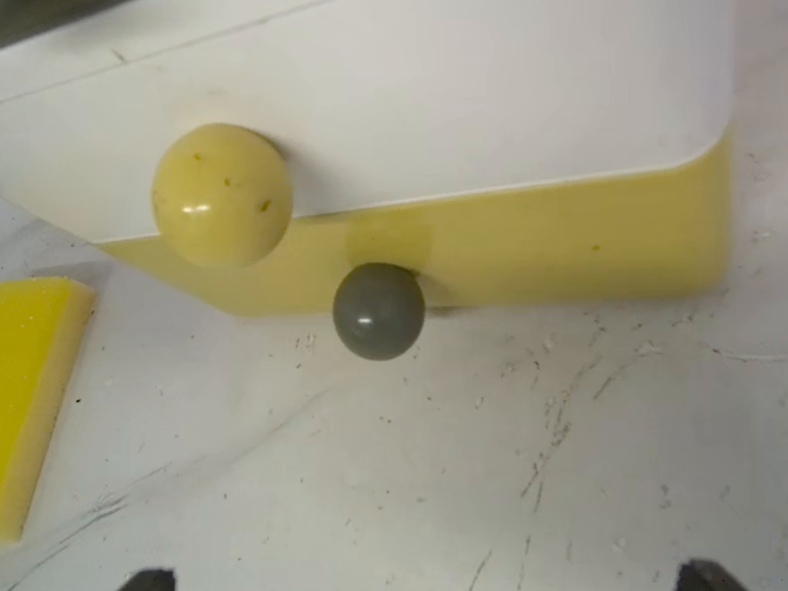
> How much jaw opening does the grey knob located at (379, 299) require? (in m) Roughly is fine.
around 0.03 m
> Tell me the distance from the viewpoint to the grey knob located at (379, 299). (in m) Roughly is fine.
around 0.18 m
